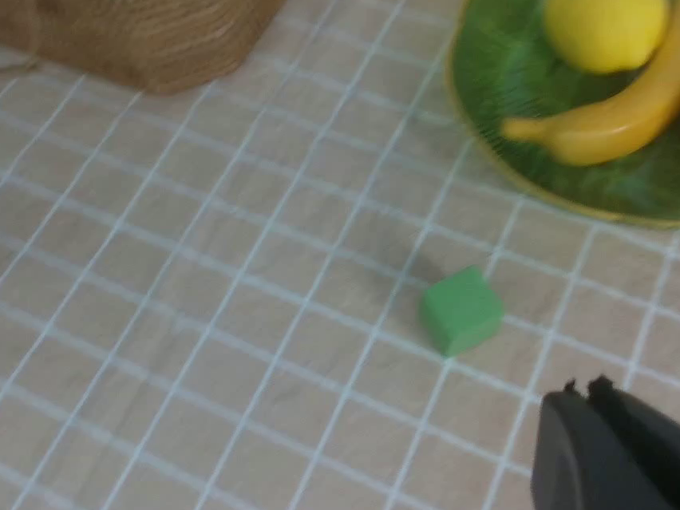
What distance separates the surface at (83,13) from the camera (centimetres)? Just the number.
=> 47.0
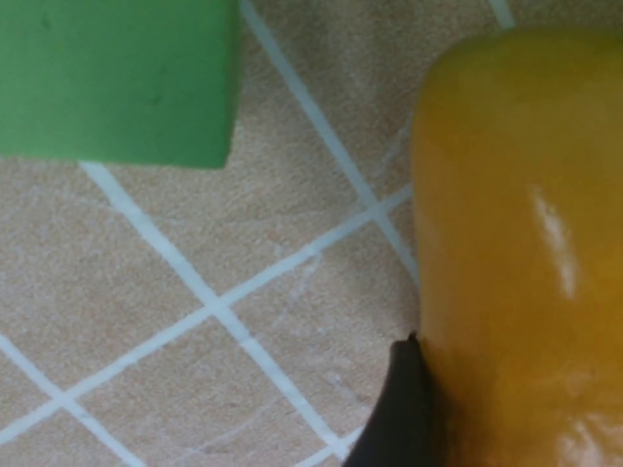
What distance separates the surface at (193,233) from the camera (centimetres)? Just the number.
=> 12.2
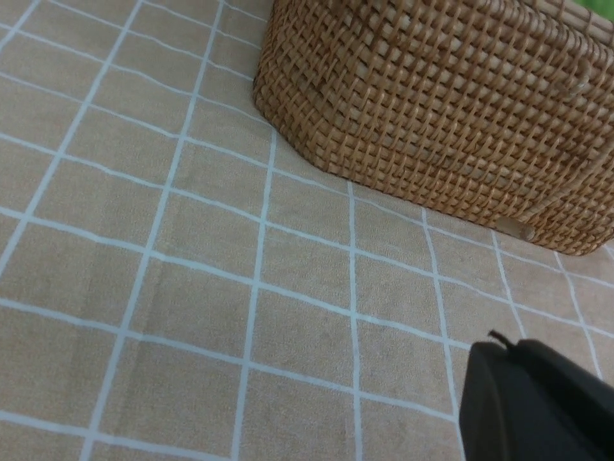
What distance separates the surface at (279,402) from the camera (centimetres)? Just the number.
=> 22.9
